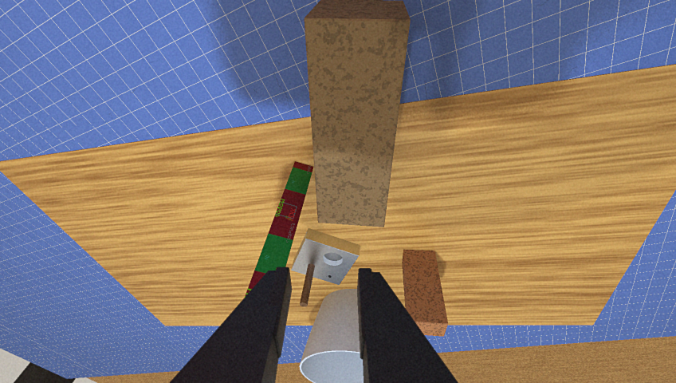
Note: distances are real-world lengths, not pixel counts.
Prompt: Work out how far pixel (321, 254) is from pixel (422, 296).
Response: 11.2 centimetres

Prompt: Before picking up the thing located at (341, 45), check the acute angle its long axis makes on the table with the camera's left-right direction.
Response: 90 degrees

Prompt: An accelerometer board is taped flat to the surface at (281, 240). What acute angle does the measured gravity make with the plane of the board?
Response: 0 degrees

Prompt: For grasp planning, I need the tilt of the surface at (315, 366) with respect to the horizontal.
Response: 81 degrees

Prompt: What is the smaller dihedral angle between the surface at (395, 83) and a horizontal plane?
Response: 0 degrees

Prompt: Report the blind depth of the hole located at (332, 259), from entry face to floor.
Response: 0.7 centimetres

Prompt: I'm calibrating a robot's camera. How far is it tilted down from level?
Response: 50 degrees

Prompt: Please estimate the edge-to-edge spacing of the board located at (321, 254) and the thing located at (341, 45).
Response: 7.3 centimetres

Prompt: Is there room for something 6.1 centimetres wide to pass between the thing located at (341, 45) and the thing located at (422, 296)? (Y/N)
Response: Y

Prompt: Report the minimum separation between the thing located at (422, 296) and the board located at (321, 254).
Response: 4.8 centimetres

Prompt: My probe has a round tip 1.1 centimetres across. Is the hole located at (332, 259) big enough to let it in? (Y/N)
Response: Y

